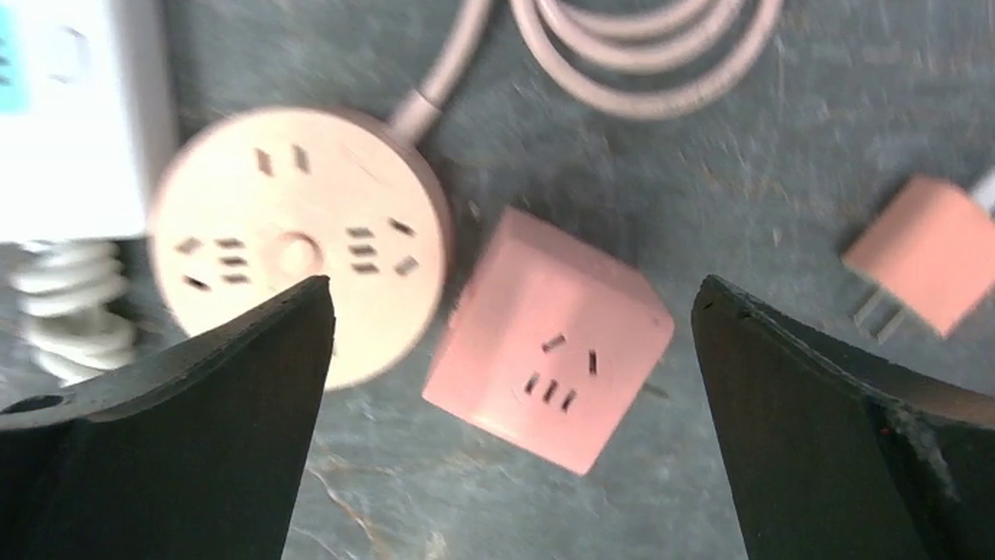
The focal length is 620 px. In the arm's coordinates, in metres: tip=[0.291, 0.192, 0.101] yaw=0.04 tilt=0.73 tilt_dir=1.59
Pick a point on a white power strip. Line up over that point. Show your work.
White power strip: pixel (42, 85)
Spot straight below the gripper: (512, 255)
Error right in the picture ≈ -0.152 m
Error up in the picture ≈ 0.051 m
Picture right, in the arm's axes = (cos(yaw), sin(yaw)) = (cos(0.04), sin(0.04)) = (0.999, 0.040)
Picture up, in the arm's axes = (-sin(yaw), cos(yaw)) = (-0.040, 0.999)
Move = error right × picture right + error up × picture up = -0.152 × (0.999, 0.040) + 0.051 × (-0.040, 0.999) = (-0.154, 0.045) m
Goal = tip + move = (0.291, 0.192) + (-0.154, 0.045) = (0.137, 0.237) m
Distance to move = √((-0.154)² + 0.045²) = 0.160 m
Lined up before moving (within 0.02 m)? 0.160 ≥ 0.02, so no
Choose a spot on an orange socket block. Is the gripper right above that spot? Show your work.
Orange socket block: pixel (935, 252)
Spot straight below the gripper: (512, 255)
Error right in the picture ≈ 0.150 m
Error up in the picture ≈ -0.007 m
Picture right, in the arm's axes = (cos(yaw), sin(yaw)) = (cos(0.04), sin(0.04)) = (0.999, 0.040)
Picture up, in the arm's axes = (-sin(yaw), cos(yaw)) = (-0.040, 0.999)
Move = error right × picture right + error up × picture up = 0.150 × (0.999, 0.040) + (-0.007) × (-0.040, 0.999) = (0.150, -0.001) m
Goal = tip + move = (0.291, 0.192) + (0.150, -0.001) = (0.441, 0.191) m
Distance to move = √(0.150² + (-0.001)²) = 0.150 m
Lined up (within 0.02 m)? 0.150 ≥ 0.02, so no
